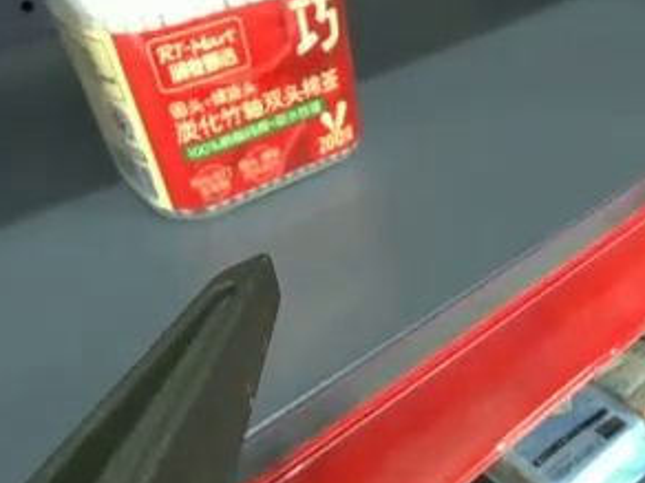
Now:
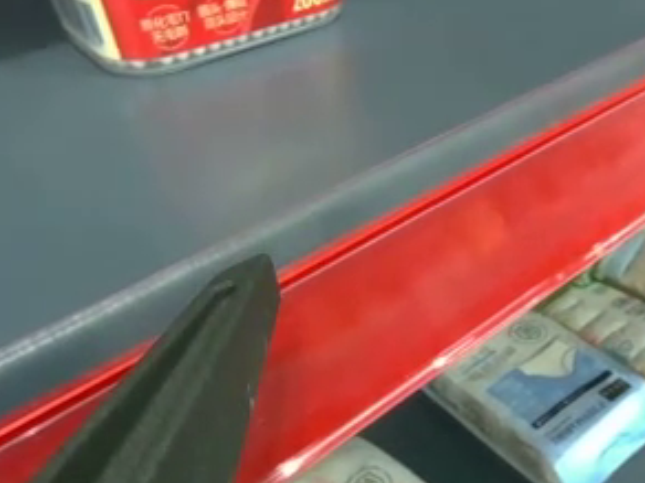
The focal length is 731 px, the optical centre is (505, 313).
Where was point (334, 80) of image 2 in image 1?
[358, 227]
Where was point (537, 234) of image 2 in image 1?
[535, 368]
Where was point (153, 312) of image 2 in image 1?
hidden
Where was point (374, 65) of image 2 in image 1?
[392, 209]
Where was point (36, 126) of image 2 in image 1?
[103, 278]
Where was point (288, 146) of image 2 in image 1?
[322, 304]
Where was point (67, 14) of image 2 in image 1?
[124, 166]
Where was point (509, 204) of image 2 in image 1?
[510, 346]
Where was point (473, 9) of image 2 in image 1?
[478, 142]
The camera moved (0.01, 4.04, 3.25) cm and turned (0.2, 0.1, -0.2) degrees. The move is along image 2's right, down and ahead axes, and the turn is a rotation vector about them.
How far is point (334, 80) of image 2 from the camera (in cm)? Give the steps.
Match in image 1: (358, 227)
Lens distortion: small
Without the rotation = (358, 227) rotated by (-0.2, -0.1, 0.2) degrees = (357, 229)
Disparity in y = 229 − 80 = 149 px
Pixels from centre = 229 − 313 = -84 px
Depth = (focal length × move down − pixels from centre × move ahead) / disparity = (731 × 4.04 − (-84) × 3.25) / 149 = (2953.24 − (-273)) / 149 = 3226.24 / 149 = 21.7 cm
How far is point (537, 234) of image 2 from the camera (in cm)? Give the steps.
Match in image 1: (535, 368)
Lens distortion: small
Without the rotation = (535, 368) rotated by (-0.2, -0.1, 0.2) degrees = (534, 371)
Disparity in y = 371 − 234 = 137 px
Pixels from centre = 371 − 313 = 58 px
Depth = (focal length × move down − pixels from centre × move ahead) / disparity = (731 × 4.04 − 58 × 3.25) / 137 = (2953.24 − 188.5) / 137 = 2764.74 / 137 = 20.2 cm
